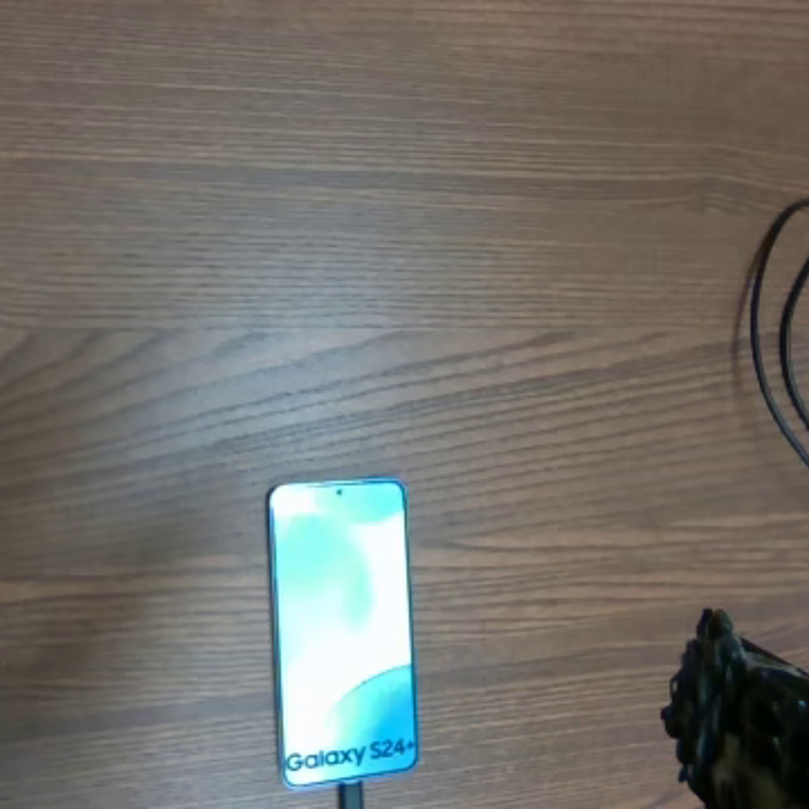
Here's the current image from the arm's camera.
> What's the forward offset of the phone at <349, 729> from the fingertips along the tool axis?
Approximately 20.1 cm.
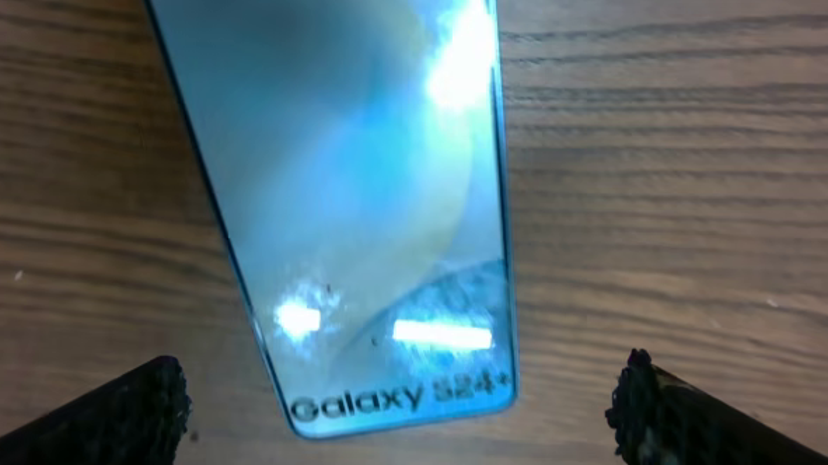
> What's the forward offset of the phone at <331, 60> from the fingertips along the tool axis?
Approximately 3.8 cm.
